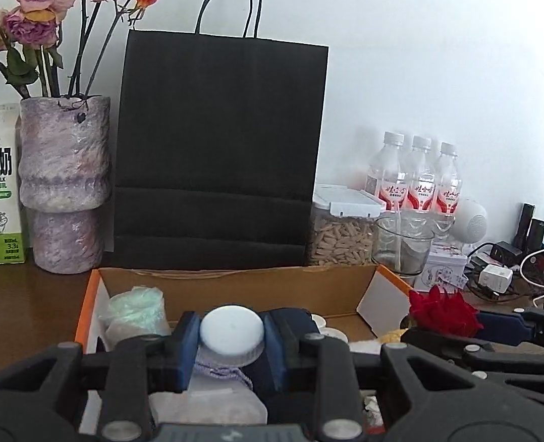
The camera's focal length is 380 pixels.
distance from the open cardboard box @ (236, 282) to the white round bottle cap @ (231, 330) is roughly 273 mm
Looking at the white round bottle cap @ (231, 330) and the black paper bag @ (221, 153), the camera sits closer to the white round bottle cap.
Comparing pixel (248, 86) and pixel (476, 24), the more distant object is pixel (476, 24).
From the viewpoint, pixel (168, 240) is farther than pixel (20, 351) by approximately 179 mm.
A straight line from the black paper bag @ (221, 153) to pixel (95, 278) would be 221 mm long.
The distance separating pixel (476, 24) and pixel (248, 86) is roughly 507 mm.
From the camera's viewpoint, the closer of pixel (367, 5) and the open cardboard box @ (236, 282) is the open cardboard box @ (236, 282).
